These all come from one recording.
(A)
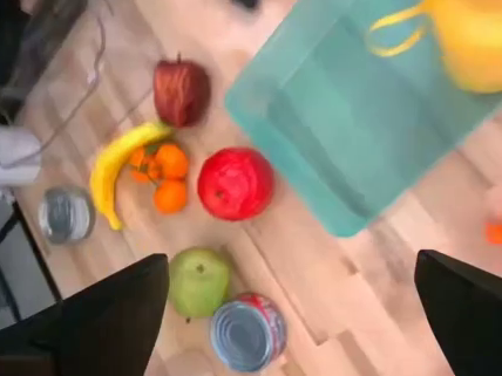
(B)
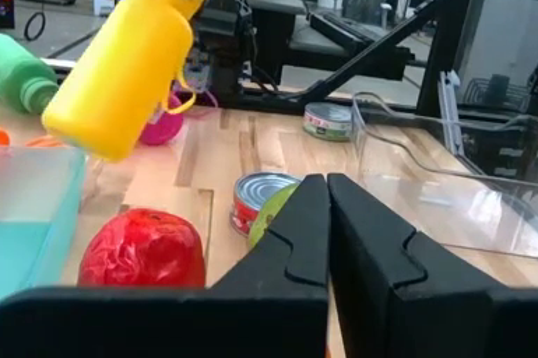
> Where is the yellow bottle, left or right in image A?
right
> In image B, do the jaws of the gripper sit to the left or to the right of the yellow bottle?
right
